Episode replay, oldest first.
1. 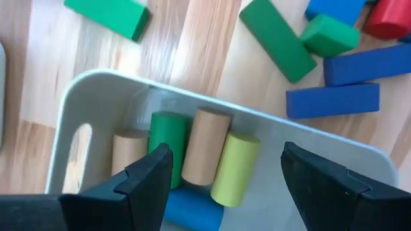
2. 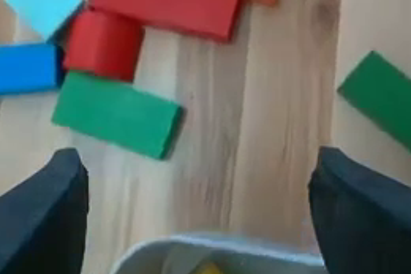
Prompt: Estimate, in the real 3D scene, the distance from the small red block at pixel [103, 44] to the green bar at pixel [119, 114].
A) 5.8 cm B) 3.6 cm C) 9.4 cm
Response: B)

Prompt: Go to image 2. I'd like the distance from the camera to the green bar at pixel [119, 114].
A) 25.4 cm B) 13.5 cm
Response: A)

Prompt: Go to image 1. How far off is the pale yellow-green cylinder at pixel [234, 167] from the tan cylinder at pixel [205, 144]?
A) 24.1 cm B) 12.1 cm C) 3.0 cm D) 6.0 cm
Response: C)

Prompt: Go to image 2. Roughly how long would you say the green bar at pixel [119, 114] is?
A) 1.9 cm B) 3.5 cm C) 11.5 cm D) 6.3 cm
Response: D)

